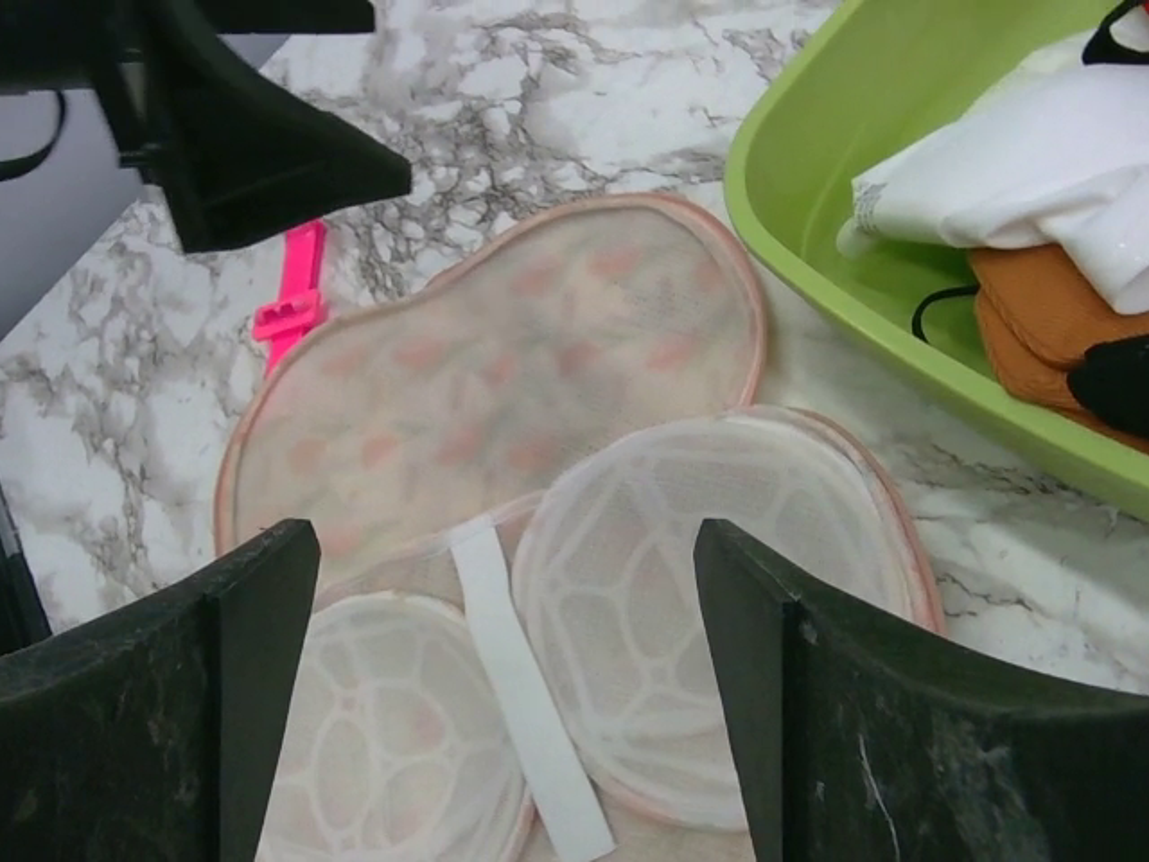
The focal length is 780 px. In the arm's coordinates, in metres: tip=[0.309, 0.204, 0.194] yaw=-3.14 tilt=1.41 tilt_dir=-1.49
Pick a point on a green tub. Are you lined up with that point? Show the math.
Green tub: pixel (903, 58)
Spot straight below the gripper: (717, 702)
Gap right in the image: about 0.124 m
Gap up in the image: about 0.248 m
Image right, in the arm's axes = (cos(yaw), sin(yaw)) = (cos(-3.14), sin(-3.14)) = (-1.000, -0.002)
Image up, in the arm's axes = (-sin(yaw), cos(yaw)) = (0.002, -1.000)
Move = gap right * image right + gap up * image up = 0.124 * (-1.000, -0.002) + 0.248 * (0.002, -1.000) = (-0.124, -0.248) m
Target = tip + move = (0.309, 0.204) + (-0.124, -0.248) = (0.185, -0.044) m
Length of the move = sqrt((-0.124)^2 + (-0.248)^2) = 0.277 m
Lined up (within 0.02 m)? 0.277 >= 0.02, so no
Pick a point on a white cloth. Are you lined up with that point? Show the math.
White cloth: pixel (1121, 162)
Spot straight below the gripper: (717, 702)
Gap right in the image: about 0.154 m
Gap up in the image: about 0.117 m
Image right, in the arm's axes = (cos(yaw), sin(yaw)) = (cos(-3.14), sin(-3.14)) = (-1.000, -0.002)
Image up, in the arm's axes = (-sin(yaw), cos(yaw)) = (0.002, -1.000)
Move = gap right * image right + gap up * image up = 0.154 * (-1.000, -0.002) + 0.117 * (0.002, -1.000) = (-0.154, -0.117) m
Target = tip + move = (0.309, 0.204) + (-0.154, -0.117) = (0.155, 0.087) m
Length of the move = sqrt((-0.154)^2 + (-0.117)^2) = 0.193 m
Lined up (within 0.02 m)? 0.193 >= 0.02, so no
